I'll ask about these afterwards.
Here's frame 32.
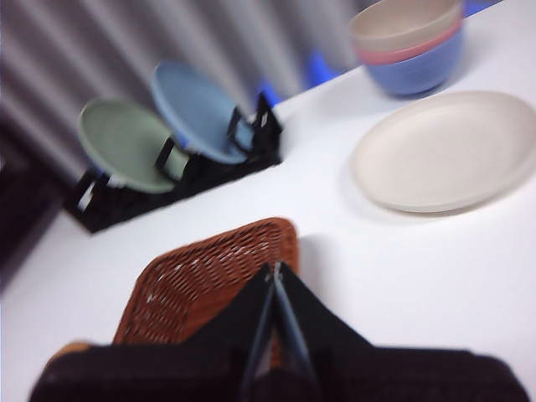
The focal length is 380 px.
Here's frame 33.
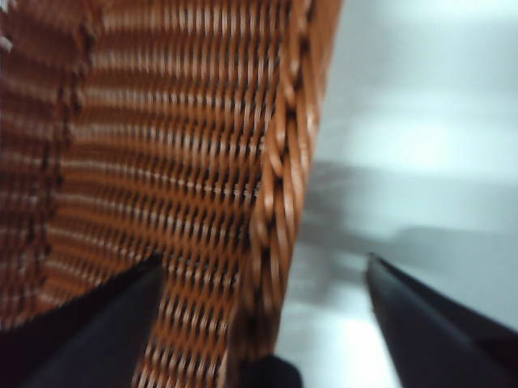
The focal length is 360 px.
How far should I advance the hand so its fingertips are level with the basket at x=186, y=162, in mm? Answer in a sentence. The gripper's remaining advance to be level with the basket at x=186, y=162 is 87 mm.
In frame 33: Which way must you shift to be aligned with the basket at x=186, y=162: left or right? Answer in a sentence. Relative to my fingers, the basket at x=186, y=162 is on my left.
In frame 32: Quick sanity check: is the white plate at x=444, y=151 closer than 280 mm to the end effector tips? no
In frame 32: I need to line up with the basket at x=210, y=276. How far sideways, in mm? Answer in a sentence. The sideways correction needed to align the end effector with the basket at x=210, y=276 is 74 mm to the left.
